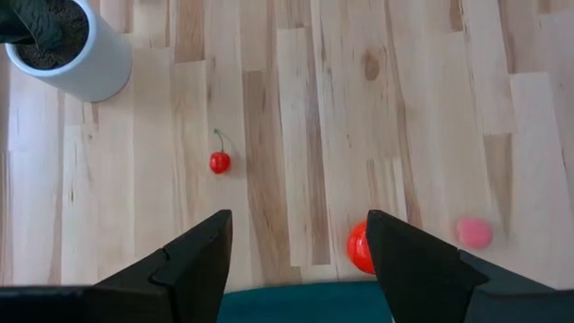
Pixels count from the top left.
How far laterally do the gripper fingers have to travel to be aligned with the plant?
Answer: left by 9.0 inches
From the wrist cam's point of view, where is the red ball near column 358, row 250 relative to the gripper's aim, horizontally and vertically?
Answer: right by 2.8 inches / down by 4.9 inches
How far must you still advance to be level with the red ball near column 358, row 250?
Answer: 6.6 inches
